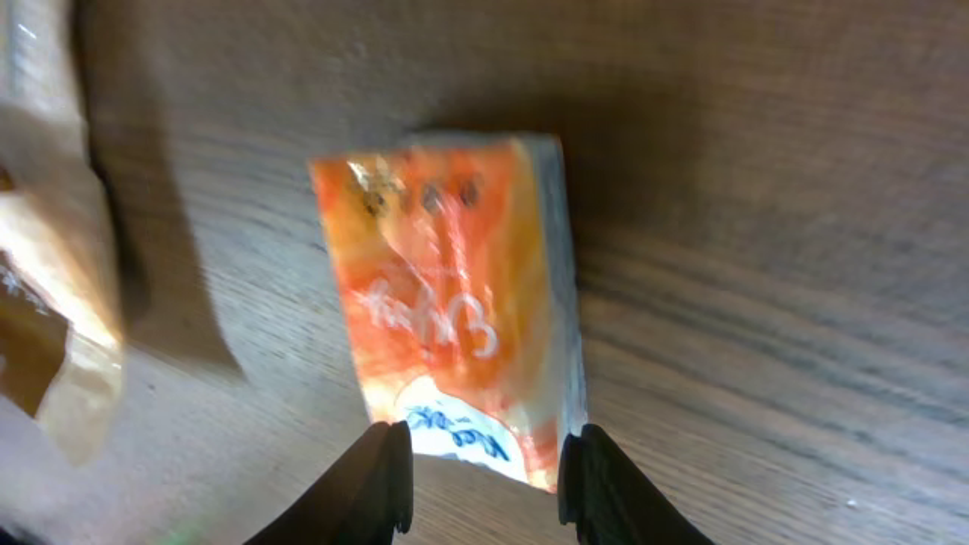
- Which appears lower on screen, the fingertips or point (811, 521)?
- point (811, 521)
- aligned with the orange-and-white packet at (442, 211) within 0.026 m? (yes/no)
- no
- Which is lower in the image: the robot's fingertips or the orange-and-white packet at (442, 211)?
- the robot's fingertips
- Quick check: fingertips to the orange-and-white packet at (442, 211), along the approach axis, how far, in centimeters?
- 1.3 cm
